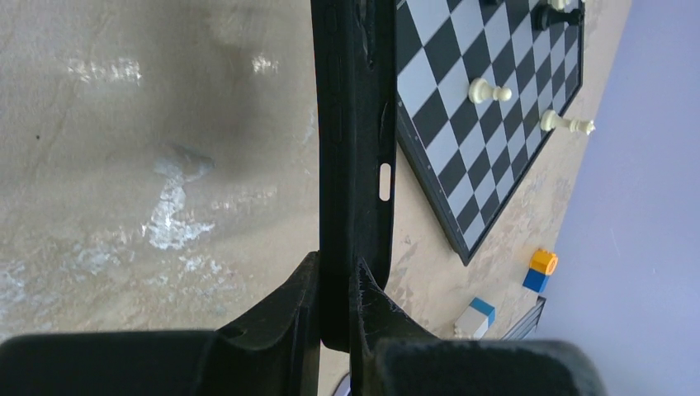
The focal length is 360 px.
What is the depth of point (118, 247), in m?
0.174
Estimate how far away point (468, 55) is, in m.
0.286
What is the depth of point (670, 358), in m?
0.688
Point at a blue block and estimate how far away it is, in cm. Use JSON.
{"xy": [480, 304], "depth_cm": 52.6}
